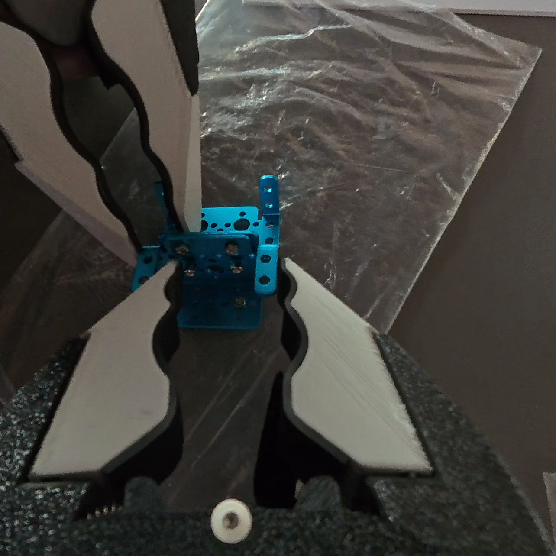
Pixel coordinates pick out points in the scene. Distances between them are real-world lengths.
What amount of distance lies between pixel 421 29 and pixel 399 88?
38 mm

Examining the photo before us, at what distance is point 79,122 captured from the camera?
19.1 cm

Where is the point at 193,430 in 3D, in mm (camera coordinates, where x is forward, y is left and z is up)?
(153, 40, -71)

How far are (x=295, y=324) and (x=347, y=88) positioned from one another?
0.158 m

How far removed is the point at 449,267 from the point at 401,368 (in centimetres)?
11.1

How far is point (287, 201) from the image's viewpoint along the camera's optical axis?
7.27 inches

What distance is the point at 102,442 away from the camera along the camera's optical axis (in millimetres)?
61

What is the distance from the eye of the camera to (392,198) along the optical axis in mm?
188

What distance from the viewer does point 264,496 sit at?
5.81 inches

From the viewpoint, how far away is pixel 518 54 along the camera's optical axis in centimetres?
21.2

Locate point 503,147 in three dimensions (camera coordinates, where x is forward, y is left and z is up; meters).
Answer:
(0.198, -0.112, 0.065)

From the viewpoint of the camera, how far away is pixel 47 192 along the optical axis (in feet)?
0.403

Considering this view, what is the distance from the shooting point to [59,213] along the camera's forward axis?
177mm

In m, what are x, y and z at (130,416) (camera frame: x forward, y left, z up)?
(0.067, 0.031, -0.029)

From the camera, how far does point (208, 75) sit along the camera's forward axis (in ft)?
0.663

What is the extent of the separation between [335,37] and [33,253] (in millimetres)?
205

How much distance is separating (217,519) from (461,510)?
0.129ft
